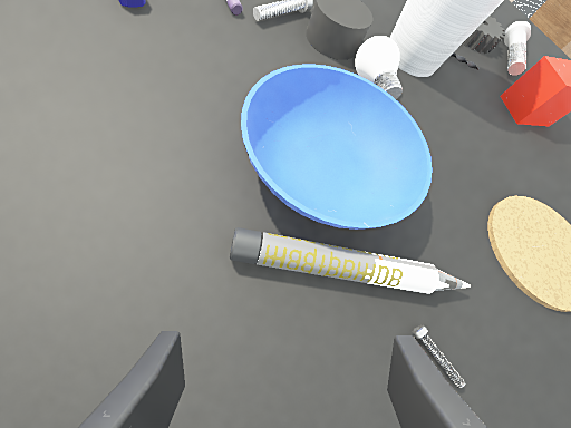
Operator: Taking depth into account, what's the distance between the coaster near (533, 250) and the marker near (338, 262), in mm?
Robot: 160
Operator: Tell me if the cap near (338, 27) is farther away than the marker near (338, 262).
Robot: Yes.
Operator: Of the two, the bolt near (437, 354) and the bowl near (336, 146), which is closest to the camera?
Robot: bolt
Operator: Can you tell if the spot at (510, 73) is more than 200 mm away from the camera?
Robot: Yes.
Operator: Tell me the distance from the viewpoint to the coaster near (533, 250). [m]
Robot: 0.217
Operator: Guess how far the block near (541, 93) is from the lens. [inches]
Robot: 10.7
